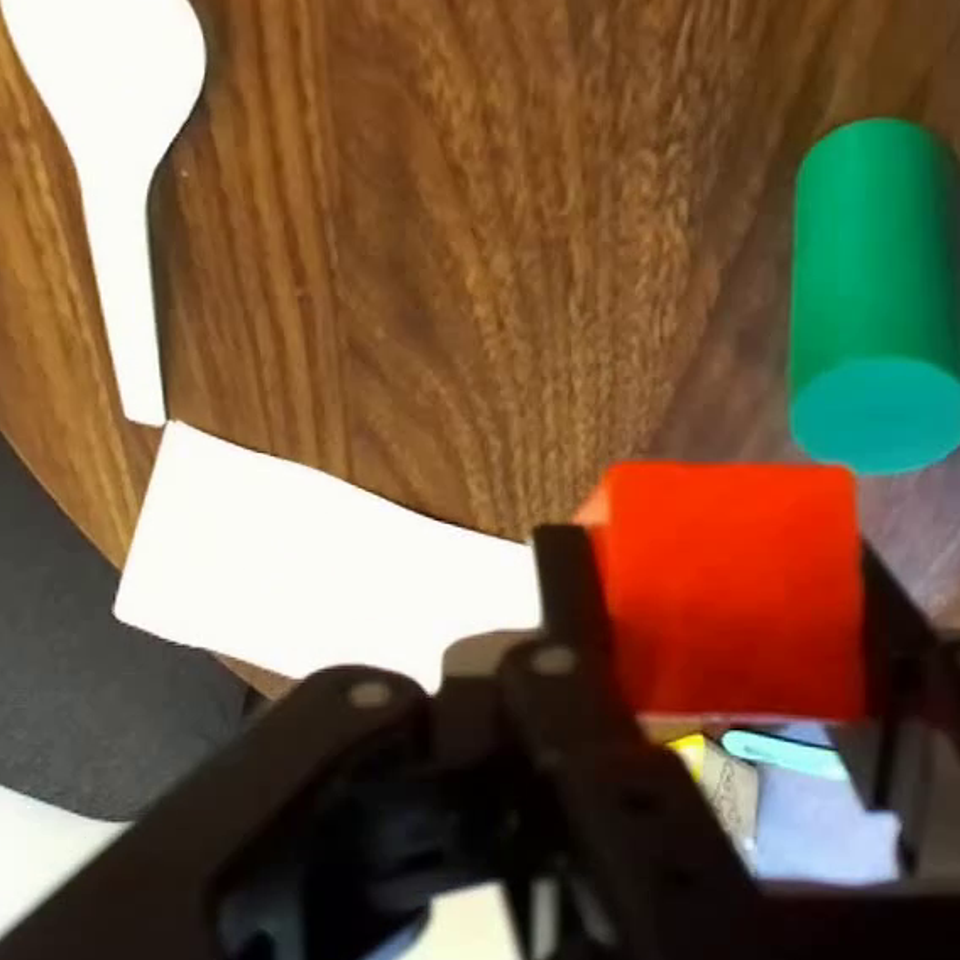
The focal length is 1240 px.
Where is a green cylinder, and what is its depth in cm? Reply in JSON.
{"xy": [876, 321], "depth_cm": 19.3}
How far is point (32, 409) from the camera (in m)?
0.341
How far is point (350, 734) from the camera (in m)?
0.113
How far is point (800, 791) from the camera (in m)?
0.459
